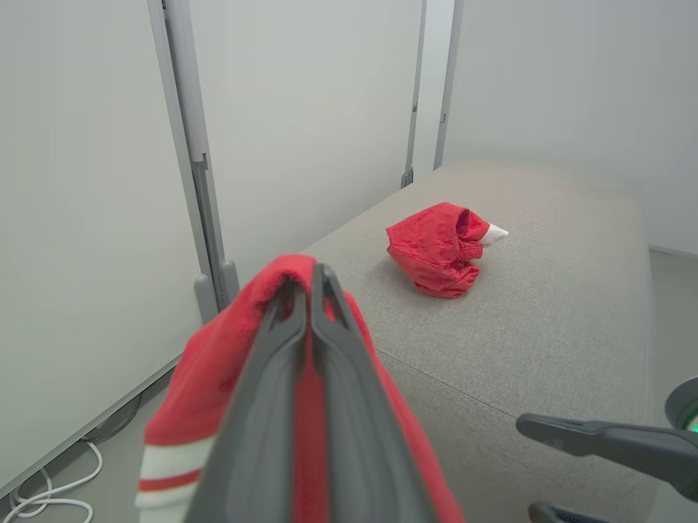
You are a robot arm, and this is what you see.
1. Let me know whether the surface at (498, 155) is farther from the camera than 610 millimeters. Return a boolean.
True
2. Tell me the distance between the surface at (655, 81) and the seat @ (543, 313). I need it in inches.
42.3 inches
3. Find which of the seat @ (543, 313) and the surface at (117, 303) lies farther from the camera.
The surface at (117, 303)
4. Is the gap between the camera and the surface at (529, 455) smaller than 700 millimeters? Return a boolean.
True
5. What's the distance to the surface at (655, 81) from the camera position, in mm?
1073 millimeters
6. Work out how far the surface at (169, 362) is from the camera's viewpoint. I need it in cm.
75.4 centimeters
